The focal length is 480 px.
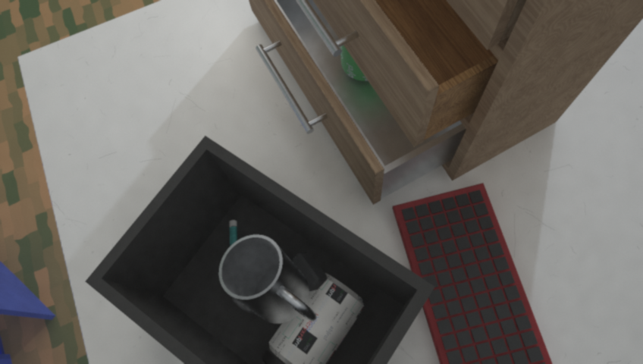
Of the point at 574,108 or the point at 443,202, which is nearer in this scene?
the point at 443,202

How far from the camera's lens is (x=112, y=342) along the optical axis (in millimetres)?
651

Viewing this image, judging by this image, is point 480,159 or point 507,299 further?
point 480,159

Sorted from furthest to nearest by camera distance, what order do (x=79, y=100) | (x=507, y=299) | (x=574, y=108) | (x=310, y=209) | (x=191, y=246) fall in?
(x=79, y=100) > (x=574, y=108) > (x=191, y=246) > (x=507, y=299) > (x=310, y=209)

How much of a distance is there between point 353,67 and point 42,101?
51.0 cm

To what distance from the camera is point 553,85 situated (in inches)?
20.94

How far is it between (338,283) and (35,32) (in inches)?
65.07

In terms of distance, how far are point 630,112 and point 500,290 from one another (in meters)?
0.334

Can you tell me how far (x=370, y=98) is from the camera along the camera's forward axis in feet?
2.373

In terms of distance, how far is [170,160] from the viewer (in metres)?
0.735

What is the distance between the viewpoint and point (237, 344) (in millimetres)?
635

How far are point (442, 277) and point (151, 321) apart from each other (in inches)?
14.08

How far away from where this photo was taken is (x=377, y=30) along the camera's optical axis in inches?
18.25

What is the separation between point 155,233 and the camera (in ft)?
1.812

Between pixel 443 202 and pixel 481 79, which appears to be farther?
pixel 443 202

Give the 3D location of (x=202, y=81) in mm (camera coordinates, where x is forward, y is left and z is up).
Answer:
(777, 190, 161)

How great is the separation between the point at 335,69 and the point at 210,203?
28.4 cm

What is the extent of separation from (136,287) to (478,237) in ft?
1.434

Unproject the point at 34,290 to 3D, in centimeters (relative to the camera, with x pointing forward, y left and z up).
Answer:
(139.3, 82.5, -31.1)

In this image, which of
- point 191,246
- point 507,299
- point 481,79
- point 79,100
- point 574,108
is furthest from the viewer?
point 79,100

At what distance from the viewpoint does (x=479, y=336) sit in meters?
0.601

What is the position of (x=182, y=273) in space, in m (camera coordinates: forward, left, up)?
(0.672, 0.193, -0.127)

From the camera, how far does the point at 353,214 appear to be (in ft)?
2.243
